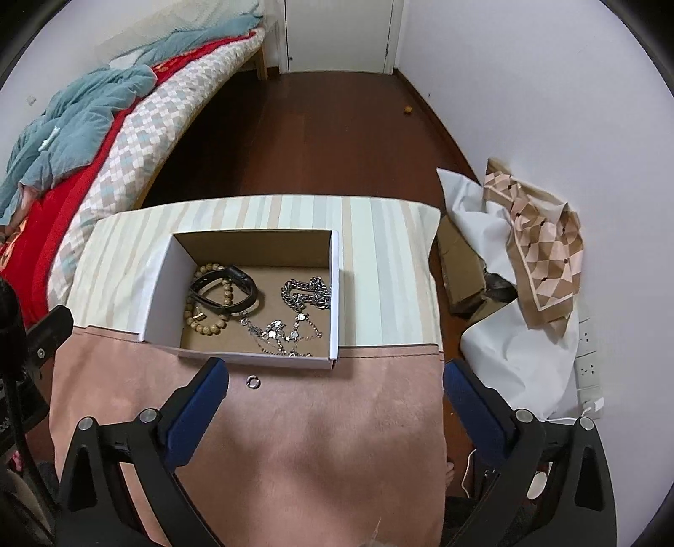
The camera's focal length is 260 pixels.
> Report the depth value at the patterned cloth @ [543, 240]. I need it in inches. Leave out the unit.
20
> Report the depth value at the open cardboard box @ [157, 286]. I need it in inches. Leave out the unit.
8
> Report the depth value at the surface at [535, 339]. I need it in inches. Leave out the unit.
20
> Report the depth value at the surface at [337, 219]. I need it in inches. Leave out the unit.
13
> Report the depth value at the surface at [402, 98]. I need it in inches. Leave out the unit.
55
> Report the depth value at the surface at [373, 122]. I need it in inches. Leave out the unit.
48
> How far apart are the open cardboard box @ [157, 286] and the patterned cloth @ [543, 240] in real space, point to point (inches)? Leave out the unit.
30
> What distance separates the surface at [486, 239] from the camera (inches)? Leave out the unit.
24
